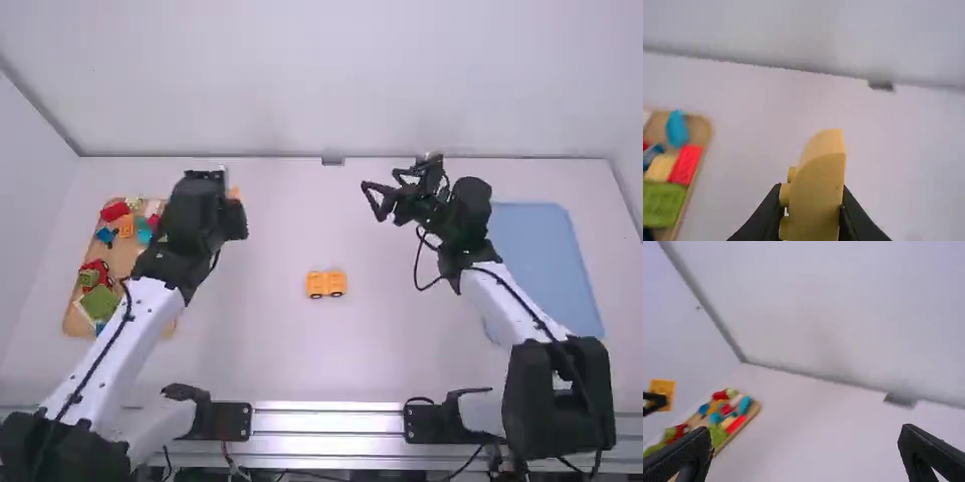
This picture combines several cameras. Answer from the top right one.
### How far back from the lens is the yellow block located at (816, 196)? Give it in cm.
roughly 7.3cm

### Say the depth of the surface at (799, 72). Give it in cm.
roughly 47.5cm

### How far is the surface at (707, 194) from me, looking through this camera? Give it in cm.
roughly 31.6cm

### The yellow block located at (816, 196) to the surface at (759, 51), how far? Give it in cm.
roughly 45.0cm

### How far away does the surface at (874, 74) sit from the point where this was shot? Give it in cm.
roughly 50.9cm

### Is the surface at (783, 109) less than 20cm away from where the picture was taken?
no

